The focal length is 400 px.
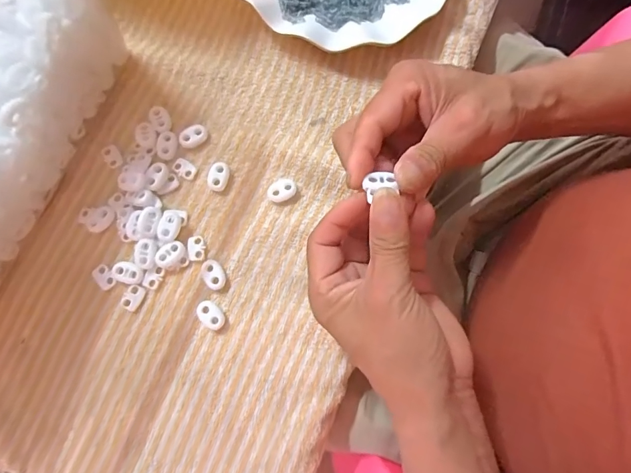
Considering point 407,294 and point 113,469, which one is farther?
point 113,469

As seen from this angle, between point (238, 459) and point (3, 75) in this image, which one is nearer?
point (3, 75)

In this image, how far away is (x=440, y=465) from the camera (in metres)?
0.214

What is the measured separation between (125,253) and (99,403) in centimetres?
10.6

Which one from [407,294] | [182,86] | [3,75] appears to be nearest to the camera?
[407,294]

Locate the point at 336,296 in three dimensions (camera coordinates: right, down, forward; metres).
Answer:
(0.013, 0.036, 0.236)

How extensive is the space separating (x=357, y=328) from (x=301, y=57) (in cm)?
22.4

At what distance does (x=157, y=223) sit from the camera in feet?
0.942

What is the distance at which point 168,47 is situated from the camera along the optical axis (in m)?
0.326

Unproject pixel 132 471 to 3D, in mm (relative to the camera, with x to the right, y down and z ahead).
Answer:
(-124, 160, 269)

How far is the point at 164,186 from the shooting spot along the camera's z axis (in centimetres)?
30.1

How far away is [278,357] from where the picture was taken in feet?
0.928

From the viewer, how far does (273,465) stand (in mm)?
266

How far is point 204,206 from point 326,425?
183mm

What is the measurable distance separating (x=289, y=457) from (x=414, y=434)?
0.101 metres

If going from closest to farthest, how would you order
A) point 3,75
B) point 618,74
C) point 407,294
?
point 407,294 < point 3,75 < point 618,74

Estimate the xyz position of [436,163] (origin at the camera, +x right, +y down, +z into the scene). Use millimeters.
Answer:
(70, -43, 230)

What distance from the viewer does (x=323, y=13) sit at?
321mm

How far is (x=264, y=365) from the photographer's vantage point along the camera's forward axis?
0.281 m

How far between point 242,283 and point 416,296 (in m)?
0.134

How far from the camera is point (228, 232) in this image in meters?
0.299
